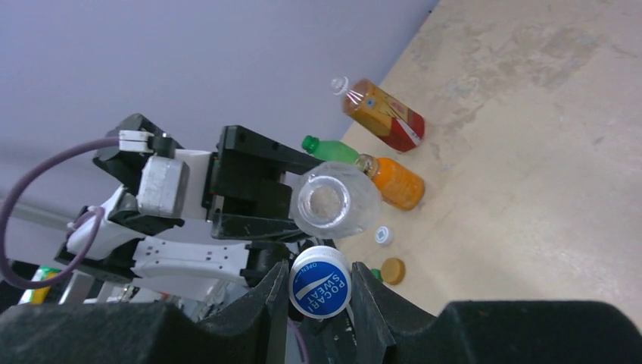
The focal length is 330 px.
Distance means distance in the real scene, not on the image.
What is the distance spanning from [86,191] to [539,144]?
0.873 metres

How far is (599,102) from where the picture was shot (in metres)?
0.364

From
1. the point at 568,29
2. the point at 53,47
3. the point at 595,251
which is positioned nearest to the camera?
the point at 595,251

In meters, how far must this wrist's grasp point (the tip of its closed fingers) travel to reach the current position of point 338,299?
0.021

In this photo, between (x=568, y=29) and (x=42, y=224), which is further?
(x=42, y=224)

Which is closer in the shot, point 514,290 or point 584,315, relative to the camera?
point 584,315

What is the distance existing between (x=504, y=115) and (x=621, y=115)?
0.133 metres

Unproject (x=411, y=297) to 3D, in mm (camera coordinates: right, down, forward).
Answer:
(120, 157, 463)

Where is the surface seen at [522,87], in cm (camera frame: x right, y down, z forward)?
(27.1, -13.6, 45.2)

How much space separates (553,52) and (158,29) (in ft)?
2.164

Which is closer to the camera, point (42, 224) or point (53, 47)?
point (53, 47)

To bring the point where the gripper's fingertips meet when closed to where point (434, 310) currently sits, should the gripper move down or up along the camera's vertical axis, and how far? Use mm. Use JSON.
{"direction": "down", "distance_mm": 126}

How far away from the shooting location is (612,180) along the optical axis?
1.070 ft

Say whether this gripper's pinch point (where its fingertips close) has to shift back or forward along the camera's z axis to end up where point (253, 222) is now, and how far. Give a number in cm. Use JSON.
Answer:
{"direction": "forward", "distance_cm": 13.9}

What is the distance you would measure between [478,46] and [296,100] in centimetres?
38.5

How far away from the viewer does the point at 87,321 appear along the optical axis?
32 mm

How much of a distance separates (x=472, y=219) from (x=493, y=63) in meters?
0.258

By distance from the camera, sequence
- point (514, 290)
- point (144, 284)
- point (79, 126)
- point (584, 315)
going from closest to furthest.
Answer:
point (584, 315), point (514, 290), point (79, 126), point (144, 284)

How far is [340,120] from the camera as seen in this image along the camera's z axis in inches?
31.71

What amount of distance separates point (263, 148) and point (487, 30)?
1.553ft

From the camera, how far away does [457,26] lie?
0.617m

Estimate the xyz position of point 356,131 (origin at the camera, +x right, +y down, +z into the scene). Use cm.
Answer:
(6.9, -12.6, 76.5)

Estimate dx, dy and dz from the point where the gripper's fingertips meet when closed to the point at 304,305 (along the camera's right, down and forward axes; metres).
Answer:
(-0.006, 0.012, -0.016)

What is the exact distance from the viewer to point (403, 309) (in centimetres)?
8.2

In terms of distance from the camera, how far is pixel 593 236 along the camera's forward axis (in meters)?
0.320

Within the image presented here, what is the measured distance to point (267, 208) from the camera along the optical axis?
324mm

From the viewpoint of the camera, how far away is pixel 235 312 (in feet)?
0.263
